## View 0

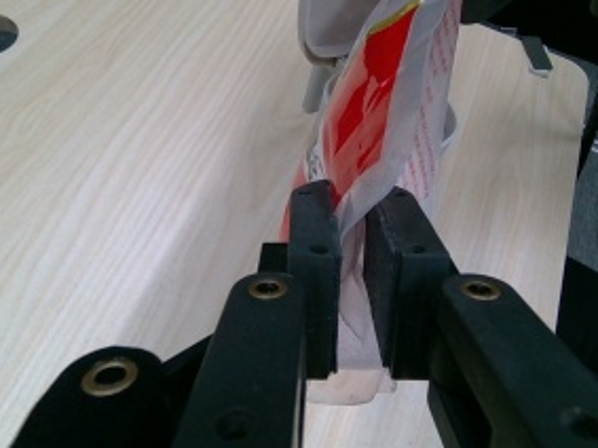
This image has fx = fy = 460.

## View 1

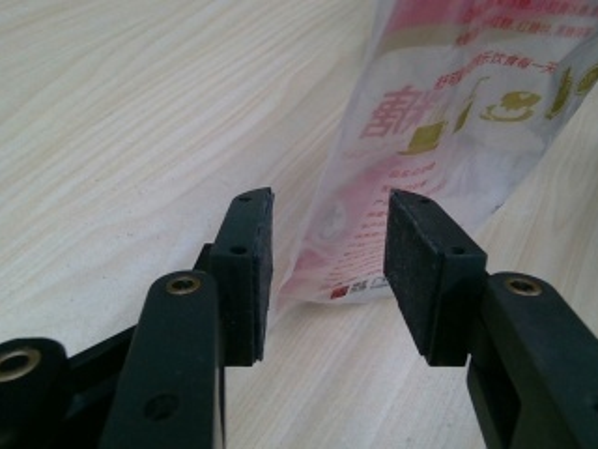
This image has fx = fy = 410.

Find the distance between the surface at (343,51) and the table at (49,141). ~21.3 cm.
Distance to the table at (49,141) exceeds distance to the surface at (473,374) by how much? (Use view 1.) ~13.3 cm.
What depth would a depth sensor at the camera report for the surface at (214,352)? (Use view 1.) ~6.0 cm.
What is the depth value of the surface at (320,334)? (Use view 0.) ~8.7 cm.
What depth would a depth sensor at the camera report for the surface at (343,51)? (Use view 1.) ~31.2 cm.
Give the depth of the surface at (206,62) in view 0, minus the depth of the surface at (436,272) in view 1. 32.4 cm.
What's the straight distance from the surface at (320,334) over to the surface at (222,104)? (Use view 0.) ~33.0 cm.
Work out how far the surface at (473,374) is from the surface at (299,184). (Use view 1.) ~16.7 cm.
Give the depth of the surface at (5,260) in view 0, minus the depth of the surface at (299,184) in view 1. 7.4 cm.
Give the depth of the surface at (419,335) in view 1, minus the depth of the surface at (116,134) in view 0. -27.2 cm.
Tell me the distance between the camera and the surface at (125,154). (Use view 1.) ~21.8 cm.
